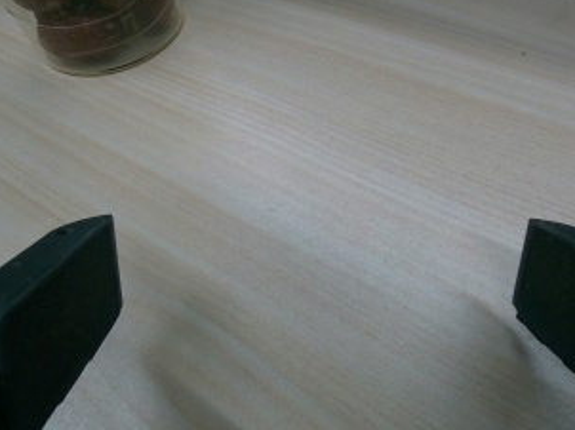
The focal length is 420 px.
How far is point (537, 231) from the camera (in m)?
0.078
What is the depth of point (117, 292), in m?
0.082
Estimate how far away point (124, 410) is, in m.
0.096
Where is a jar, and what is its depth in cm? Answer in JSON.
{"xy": [99, 18], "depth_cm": 14.9}
